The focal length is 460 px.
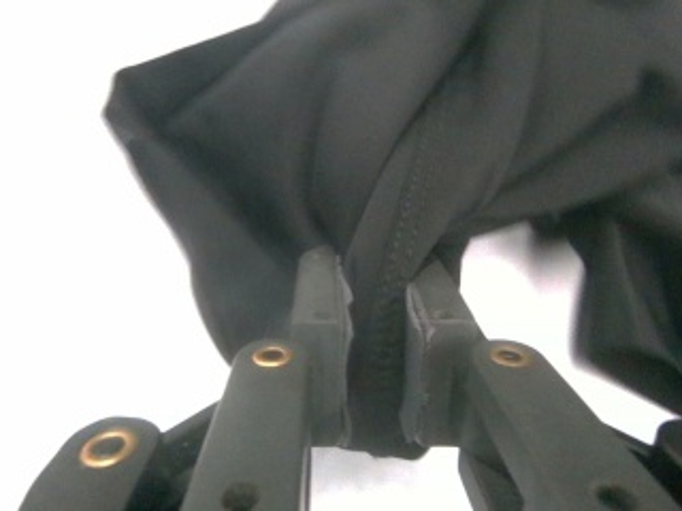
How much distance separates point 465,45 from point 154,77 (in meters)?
0.090

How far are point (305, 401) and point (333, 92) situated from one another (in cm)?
8.0

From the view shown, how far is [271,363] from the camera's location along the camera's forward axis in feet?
0.233

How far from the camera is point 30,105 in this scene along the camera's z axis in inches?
6.38

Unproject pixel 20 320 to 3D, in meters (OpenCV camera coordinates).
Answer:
(-0.090, 0.018, 0.124)

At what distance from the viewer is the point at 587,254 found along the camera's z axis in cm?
15.0

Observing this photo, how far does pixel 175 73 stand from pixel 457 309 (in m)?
0.111

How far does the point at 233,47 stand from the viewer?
139 mm

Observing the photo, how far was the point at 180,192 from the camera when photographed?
129 mm

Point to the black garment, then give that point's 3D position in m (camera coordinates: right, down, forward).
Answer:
(463, 137), at (0.027, -0.027, 0.106)

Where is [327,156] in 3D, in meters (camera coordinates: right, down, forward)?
(-0.004, -0.024, 0.114)

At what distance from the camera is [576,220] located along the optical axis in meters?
0.151

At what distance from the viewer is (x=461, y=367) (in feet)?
0.249

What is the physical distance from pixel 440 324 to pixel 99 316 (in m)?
0.099

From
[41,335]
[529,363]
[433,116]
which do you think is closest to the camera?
[529,363]

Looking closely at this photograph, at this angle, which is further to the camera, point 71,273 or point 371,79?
point 71,273

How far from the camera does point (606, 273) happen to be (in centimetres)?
14.3

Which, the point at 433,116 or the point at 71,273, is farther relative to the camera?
the point at 71,273
